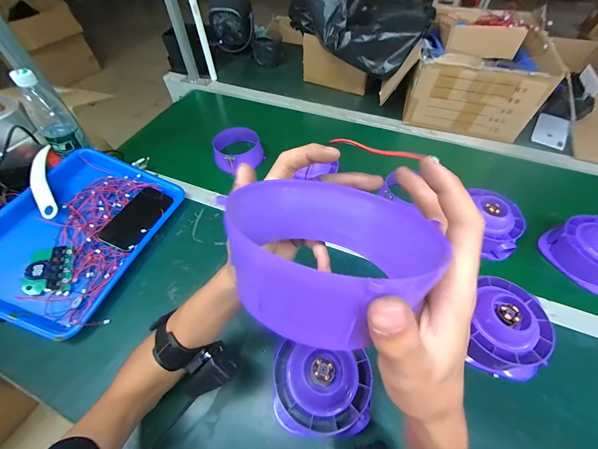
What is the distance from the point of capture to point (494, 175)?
0.70 meters

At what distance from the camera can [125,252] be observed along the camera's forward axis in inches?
19.43

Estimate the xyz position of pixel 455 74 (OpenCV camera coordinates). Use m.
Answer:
(0.367, -0.351, 0.606)

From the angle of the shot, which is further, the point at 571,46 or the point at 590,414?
the point at 571,46

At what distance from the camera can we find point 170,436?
346 mm

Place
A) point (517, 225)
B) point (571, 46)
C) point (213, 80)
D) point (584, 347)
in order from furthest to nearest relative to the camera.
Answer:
point (571, 46), point (213, 80), point (517, 225), point (584, 347)

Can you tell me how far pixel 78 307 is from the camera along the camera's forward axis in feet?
1.41

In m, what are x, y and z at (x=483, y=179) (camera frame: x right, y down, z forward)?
(0.516, -0.125, 0.723)

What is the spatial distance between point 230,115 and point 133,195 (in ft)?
1.88

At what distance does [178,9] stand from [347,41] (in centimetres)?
52.3

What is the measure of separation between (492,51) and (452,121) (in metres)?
0.20

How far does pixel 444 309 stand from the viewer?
14.1 centimetres

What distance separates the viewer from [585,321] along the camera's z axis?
0.42 metres

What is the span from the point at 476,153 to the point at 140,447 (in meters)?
0.90

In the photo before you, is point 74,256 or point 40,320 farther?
point 74,256

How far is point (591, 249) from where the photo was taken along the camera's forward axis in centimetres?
46.0

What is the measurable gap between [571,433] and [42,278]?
832 mm

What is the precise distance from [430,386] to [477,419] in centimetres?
33.9

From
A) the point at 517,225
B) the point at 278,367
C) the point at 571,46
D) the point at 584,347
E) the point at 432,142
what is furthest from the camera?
the point at 571,46

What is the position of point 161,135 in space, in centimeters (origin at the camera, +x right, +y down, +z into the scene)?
(-46.5, -30.0, 87.2)

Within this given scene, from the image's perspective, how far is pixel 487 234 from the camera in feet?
1.57

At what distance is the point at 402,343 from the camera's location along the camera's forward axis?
0.11 meters

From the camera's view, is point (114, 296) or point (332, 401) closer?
point (332, 401)
